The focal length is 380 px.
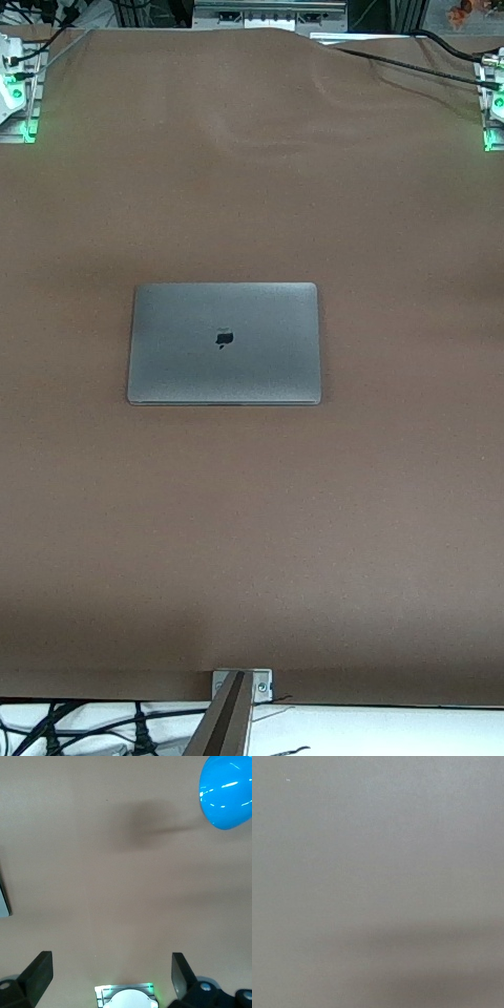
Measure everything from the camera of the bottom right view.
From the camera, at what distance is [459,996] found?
57.7 centimetres

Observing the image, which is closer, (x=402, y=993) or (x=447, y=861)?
(x=447, y=861)

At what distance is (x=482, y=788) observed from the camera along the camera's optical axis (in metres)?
0.53

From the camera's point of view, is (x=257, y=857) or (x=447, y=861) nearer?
(x=447, y=861)

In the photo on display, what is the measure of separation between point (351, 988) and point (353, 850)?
219mm

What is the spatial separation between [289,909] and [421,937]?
0.674 feet

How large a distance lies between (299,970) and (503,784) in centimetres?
42.0

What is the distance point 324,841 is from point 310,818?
0.04 m

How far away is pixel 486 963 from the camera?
0.56 meters

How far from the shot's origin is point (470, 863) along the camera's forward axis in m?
0.55

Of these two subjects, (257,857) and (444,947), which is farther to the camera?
(257,857)

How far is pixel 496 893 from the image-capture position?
547 millimetres

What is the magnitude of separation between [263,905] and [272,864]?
0.214 ft

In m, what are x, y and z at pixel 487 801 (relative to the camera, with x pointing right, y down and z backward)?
(0.157, -0.116, -0.534)

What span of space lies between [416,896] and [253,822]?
0.853ft

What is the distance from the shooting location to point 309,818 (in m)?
0.59

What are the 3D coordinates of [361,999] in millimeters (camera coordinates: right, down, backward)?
(-26, 189, -608)

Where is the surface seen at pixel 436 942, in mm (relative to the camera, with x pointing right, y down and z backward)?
(89, 92, -574)

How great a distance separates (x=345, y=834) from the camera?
58.0 centimetres

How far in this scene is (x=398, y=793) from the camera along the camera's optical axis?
1.829ft

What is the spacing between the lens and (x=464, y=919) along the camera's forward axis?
56.1 centimetres
